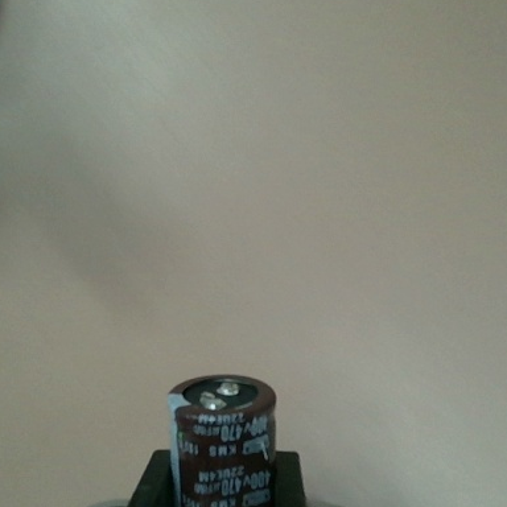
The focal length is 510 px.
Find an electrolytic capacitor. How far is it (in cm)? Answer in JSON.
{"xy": [223, 472], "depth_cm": 12.9}
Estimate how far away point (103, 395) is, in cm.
33.3
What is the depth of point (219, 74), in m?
0.32
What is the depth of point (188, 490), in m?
0.13
